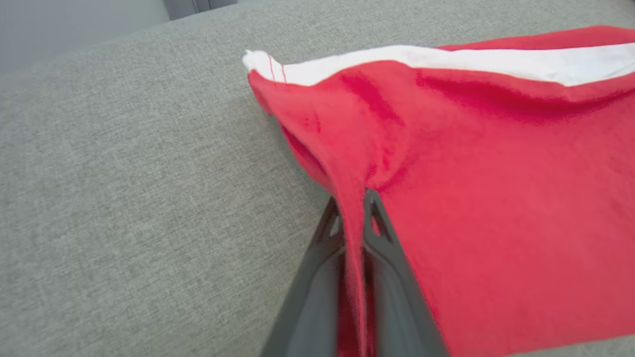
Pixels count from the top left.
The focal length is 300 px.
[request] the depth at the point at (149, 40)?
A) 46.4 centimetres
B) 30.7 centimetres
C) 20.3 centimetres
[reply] C
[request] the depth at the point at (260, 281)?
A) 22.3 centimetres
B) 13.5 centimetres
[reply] B
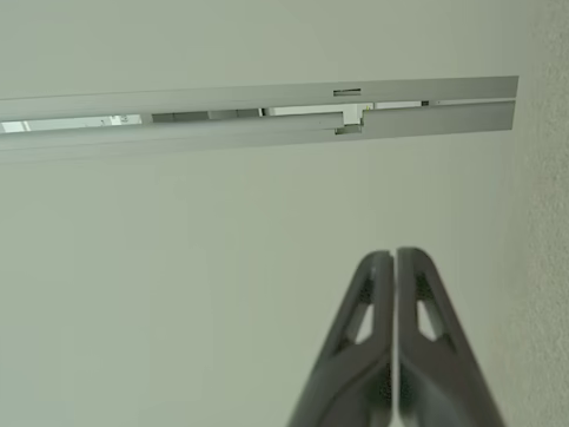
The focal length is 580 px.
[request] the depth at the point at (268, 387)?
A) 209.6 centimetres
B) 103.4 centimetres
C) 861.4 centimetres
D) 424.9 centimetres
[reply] B
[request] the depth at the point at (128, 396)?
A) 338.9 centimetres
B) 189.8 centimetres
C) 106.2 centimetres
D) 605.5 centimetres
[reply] C
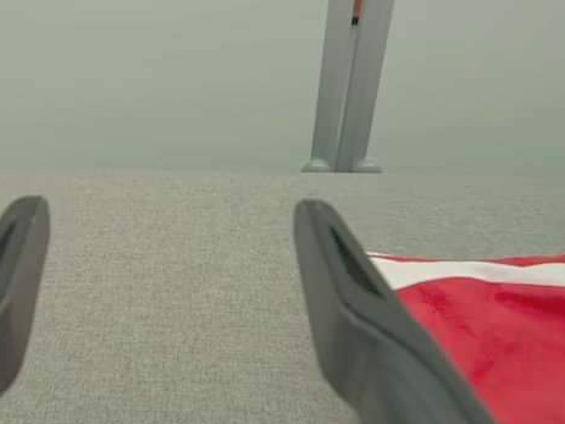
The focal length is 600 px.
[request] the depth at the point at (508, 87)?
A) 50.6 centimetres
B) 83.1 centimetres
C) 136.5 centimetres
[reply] B
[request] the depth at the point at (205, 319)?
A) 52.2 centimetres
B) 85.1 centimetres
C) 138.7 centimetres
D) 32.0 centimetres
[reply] D
